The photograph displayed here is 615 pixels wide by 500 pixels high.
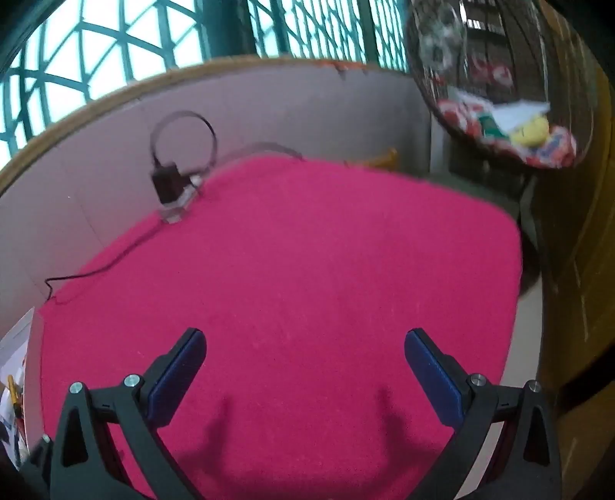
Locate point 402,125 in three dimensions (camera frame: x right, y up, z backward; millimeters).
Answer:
(591, 813, -1192)

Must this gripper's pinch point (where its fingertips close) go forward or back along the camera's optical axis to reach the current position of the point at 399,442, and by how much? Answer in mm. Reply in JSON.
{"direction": "back", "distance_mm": 18}

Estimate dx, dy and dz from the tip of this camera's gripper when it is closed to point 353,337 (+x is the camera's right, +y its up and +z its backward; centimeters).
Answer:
(3.7, -2.6, -5.0)

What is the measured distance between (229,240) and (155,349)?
170 mm

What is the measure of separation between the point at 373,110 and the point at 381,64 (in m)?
0.462

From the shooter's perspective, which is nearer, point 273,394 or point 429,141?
point 273,394

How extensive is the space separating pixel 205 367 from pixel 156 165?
0.344 metres

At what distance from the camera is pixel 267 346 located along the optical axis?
184mm

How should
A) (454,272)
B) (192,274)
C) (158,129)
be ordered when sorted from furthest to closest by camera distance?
1. (158,129)
2. (192,274)
3. (454,272)

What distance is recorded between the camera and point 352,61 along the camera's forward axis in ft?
2.368

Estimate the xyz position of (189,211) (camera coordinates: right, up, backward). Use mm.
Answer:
(-214, 88, -395)

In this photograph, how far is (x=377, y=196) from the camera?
32.7 cm

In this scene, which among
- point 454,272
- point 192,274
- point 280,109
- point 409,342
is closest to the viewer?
point 409,342

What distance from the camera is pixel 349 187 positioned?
14.03 inches

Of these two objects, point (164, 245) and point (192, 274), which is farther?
point (164, 245)

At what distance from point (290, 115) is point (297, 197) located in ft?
1.357

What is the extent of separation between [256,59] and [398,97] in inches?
37.74

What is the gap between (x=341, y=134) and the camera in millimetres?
808

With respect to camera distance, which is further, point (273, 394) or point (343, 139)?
point (343, 139)

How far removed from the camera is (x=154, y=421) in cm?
5.3

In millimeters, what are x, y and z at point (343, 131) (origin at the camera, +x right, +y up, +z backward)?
(150, 498, -818)

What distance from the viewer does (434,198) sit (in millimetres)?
303

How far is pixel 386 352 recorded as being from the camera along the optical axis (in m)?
0.165

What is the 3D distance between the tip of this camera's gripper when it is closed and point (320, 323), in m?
0.069

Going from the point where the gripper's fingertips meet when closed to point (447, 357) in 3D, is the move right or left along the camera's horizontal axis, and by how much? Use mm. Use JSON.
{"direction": "right", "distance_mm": 58}

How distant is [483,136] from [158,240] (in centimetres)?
104.2

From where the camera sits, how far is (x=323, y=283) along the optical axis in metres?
0.227
